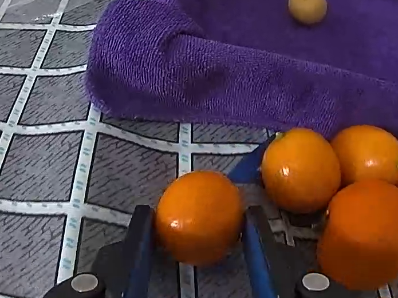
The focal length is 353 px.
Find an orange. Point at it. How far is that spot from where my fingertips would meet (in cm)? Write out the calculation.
Where the fingertips would meet: pixel (197, 217), depth ≈ 13.1 cm
Orange: pixel (200, 217), depth ≈ 10.6 cm
Ahead = object depth − fingertip depth = 10.6 − 13.1 = -2.5 cm
Right of the fingertips ≈ 0.1 cm
Down from the fingertips ≈ -0.7 cm
Straight-line distance = √(ahead² + right² + down²) = √((-2.5)² + 0.1² + (-0.7)²) = 2.6 cm
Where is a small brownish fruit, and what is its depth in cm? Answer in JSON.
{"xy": [307, 6], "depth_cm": 21.9}
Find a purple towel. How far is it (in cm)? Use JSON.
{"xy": [319, 67], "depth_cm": 14.9}
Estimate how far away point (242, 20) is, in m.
0.222
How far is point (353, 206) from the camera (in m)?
0.113
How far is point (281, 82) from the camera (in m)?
0.150
